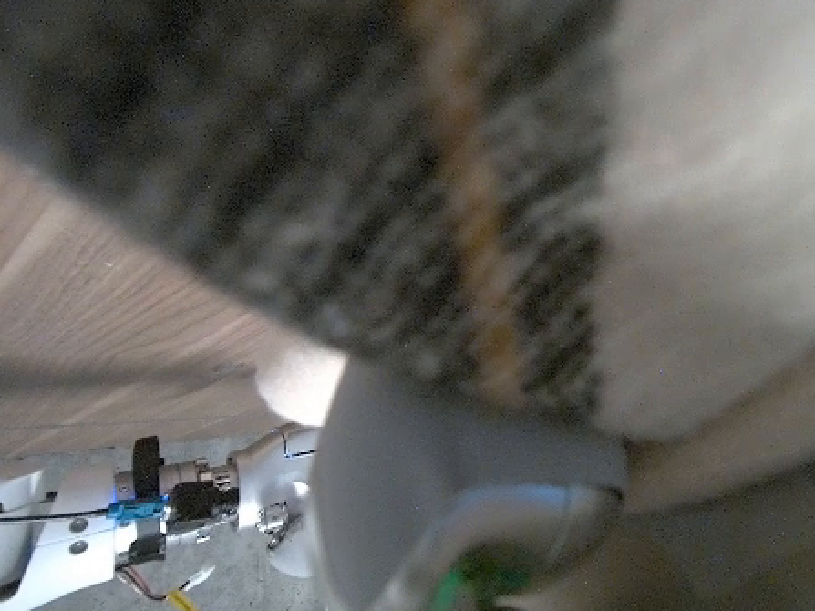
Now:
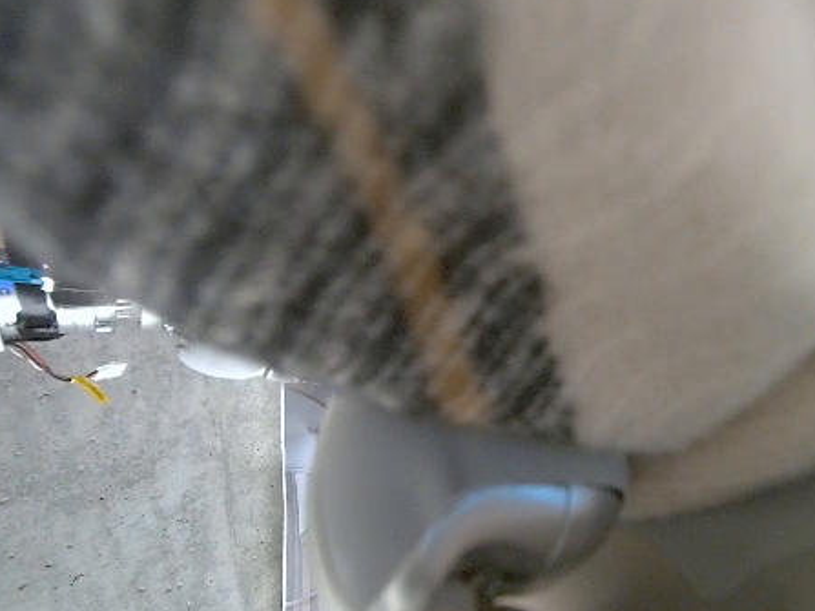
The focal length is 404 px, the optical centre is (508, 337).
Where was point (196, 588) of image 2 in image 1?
out of view
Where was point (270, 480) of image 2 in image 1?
out of view
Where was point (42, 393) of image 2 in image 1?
hidden
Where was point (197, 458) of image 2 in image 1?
[241, 609]
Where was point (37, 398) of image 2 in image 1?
hidden
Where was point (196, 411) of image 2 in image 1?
[244, 554]
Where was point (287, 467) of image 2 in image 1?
out of view
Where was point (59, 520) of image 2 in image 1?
out of view
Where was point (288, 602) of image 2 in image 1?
out of view
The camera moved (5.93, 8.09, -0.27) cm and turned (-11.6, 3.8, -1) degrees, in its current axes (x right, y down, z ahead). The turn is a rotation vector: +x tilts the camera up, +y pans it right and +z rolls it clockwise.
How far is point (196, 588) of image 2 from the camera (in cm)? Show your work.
In image 1: out of view, so can't triangulate
Estimated depth ≈ 76.4 cm
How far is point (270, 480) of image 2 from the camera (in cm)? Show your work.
In image 1: out of view, so can't triangulate
Estimated depth ≈ 91.4 cm
